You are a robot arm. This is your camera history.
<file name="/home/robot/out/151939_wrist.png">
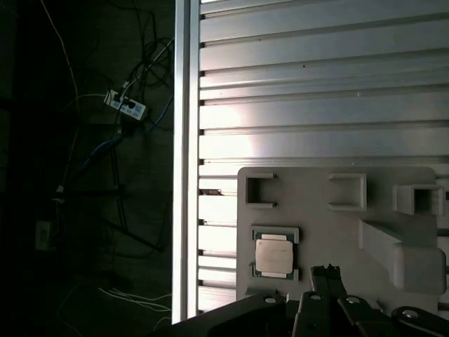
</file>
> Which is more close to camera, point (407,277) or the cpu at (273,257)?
point (407,277)
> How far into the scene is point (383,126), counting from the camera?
approx. 30.5 cm
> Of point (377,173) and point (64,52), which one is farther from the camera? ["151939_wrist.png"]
point (64,52)
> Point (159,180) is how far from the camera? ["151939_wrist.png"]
approx. 122.0 cm
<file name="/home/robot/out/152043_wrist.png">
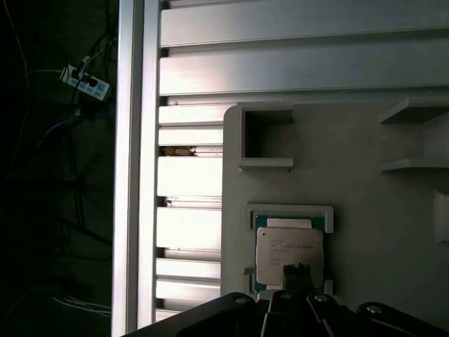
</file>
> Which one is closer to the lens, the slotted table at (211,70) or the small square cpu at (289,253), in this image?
the small square cpu
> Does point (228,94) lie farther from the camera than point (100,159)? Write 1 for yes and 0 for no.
0
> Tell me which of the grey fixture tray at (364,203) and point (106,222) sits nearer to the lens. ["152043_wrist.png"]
the grey fixture tray at (364,203)
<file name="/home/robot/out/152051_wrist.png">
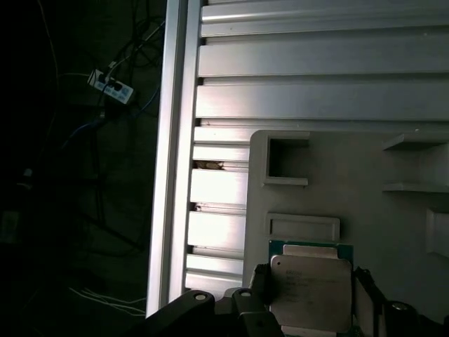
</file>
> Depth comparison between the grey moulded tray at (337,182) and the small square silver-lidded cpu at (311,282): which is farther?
the grey moulded tray
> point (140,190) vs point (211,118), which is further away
point (140,190)
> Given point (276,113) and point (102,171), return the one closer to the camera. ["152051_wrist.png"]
point (276,113)
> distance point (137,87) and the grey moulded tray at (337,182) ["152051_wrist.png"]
approx. 98.0 cm
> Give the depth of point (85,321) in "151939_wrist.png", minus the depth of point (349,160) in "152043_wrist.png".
111.7 cm
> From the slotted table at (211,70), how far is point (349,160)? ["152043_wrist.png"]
approx. 11.9 cm
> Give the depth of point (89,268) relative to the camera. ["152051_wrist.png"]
approx. 103.7 cm
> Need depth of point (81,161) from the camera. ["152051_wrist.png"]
approx. 107.0 cm
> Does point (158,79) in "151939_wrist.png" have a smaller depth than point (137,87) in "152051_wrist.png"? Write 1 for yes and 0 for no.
0
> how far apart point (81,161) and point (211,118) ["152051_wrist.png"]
approx. 98.4 cm
